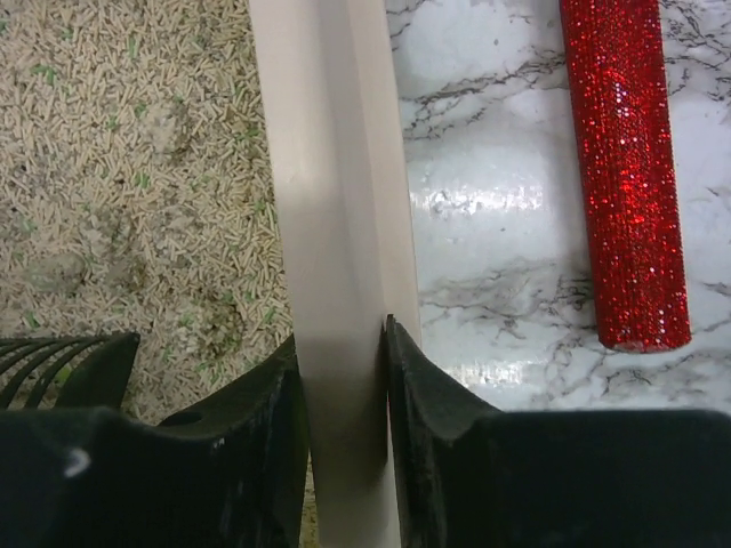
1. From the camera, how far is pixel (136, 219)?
It's about 8.6 inches away.
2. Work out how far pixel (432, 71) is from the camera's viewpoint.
About 9.0 inches.
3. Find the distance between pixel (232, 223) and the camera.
Estimated at 8.5 inches.
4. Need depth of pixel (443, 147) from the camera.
9.1 inches, roughly.
